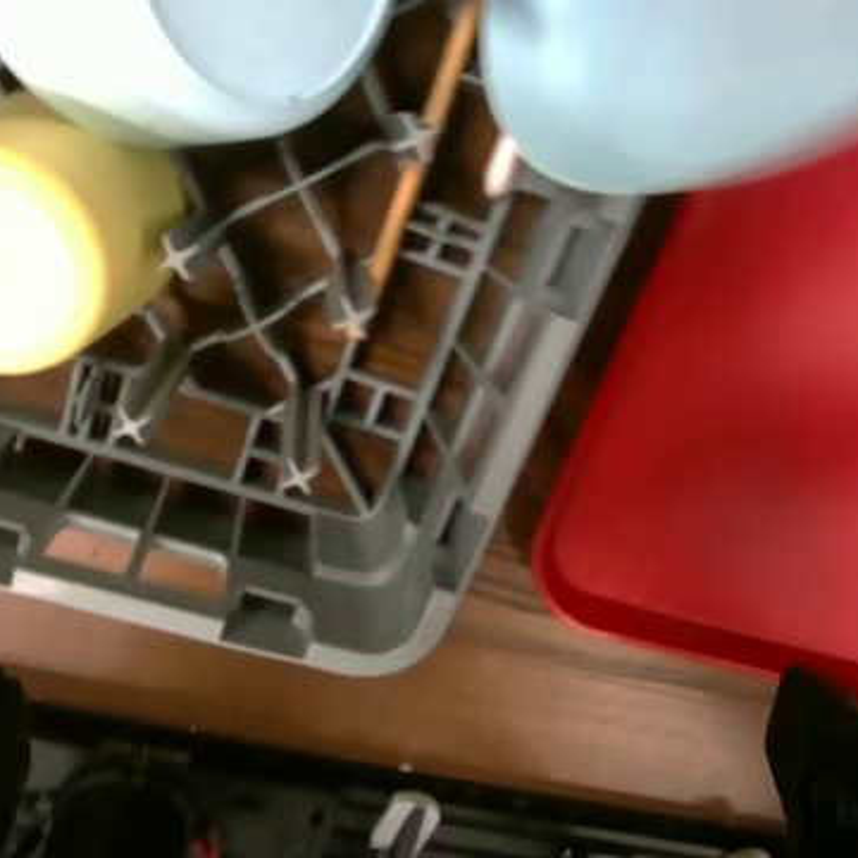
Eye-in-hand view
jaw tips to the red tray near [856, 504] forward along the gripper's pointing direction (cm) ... 24.7
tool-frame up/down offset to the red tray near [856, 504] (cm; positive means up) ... -12.2
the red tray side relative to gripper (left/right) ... right
